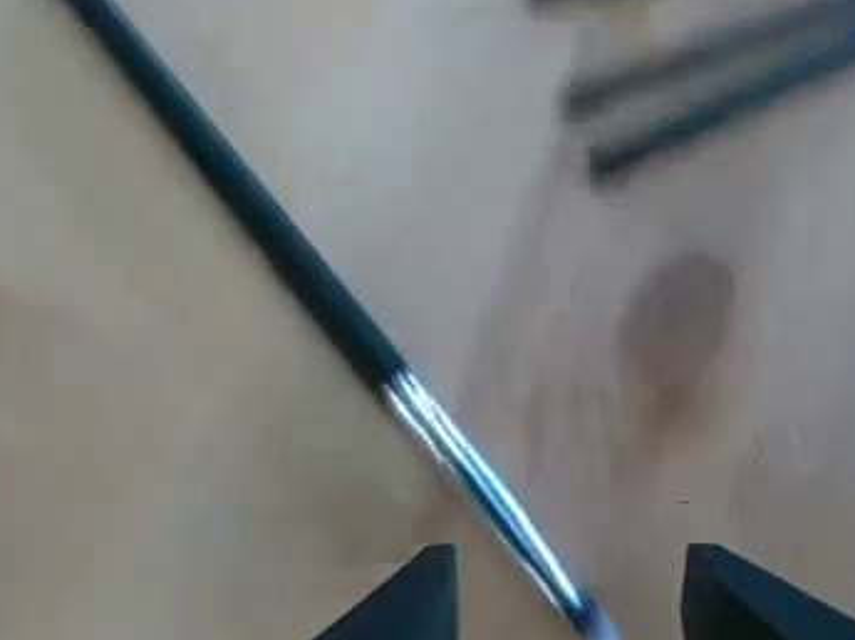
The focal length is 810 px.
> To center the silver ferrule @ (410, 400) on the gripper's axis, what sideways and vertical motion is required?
Left 2.5cm and up 1.8cm
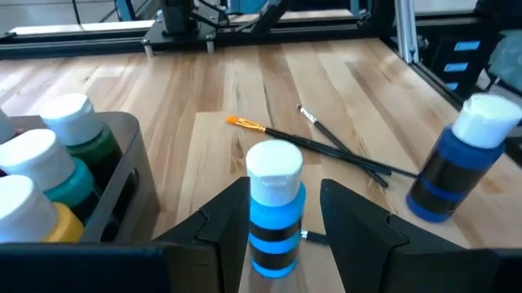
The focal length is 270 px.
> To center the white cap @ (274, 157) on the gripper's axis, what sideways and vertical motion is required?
Left 0.5cm and up 1.0cm
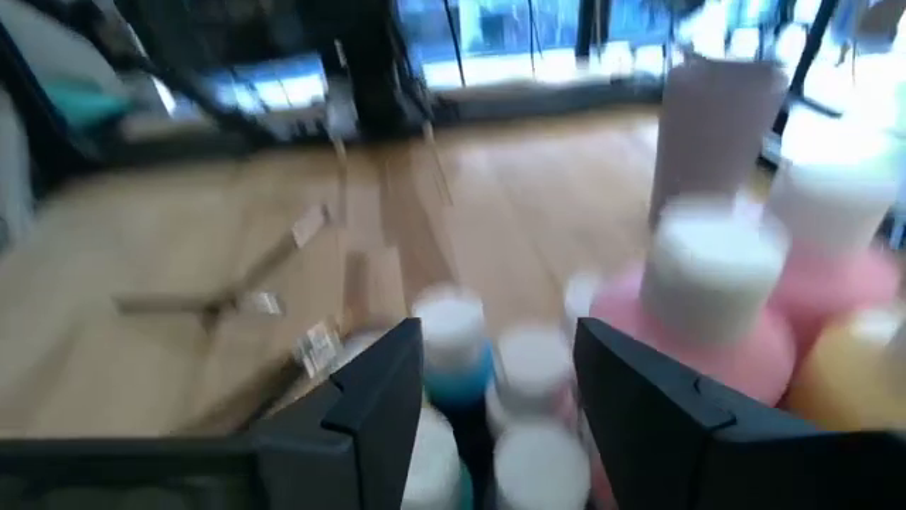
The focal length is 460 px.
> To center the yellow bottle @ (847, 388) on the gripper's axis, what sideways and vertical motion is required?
Right 7.8cm and down 0.9cm
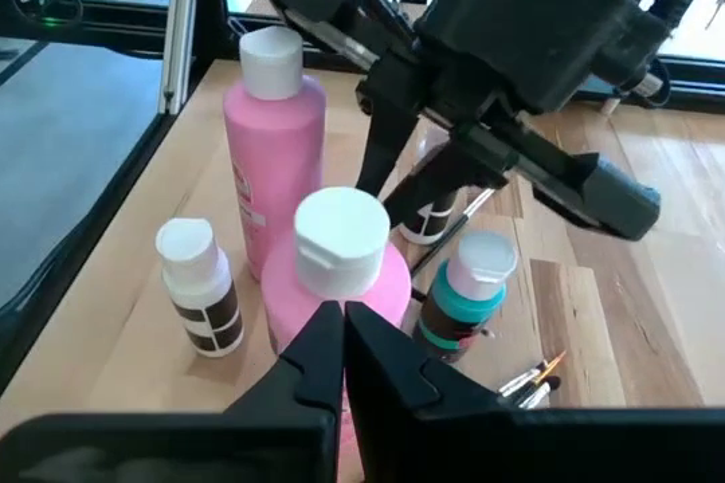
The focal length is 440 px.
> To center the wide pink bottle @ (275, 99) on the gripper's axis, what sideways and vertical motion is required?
Left 2.5cm and up 4.7cm
